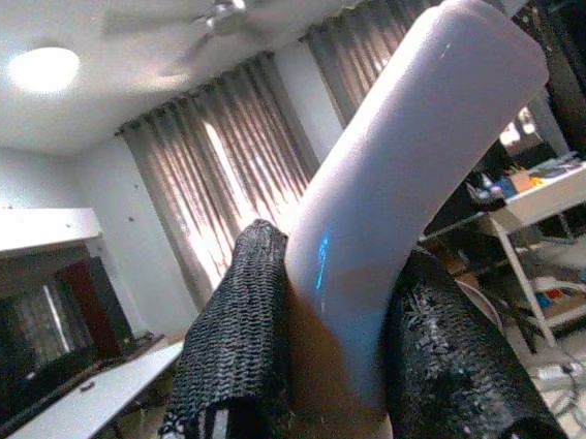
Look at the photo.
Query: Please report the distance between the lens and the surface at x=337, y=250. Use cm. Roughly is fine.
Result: 7 cm
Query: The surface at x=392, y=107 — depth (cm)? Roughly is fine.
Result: 7 cm
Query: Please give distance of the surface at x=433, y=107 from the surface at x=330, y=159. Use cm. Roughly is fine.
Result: 2 cm
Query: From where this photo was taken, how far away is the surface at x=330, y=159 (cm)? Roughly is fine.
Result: 8 cm
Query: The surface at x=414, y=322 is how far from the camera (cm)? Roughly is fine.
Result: 6 cm
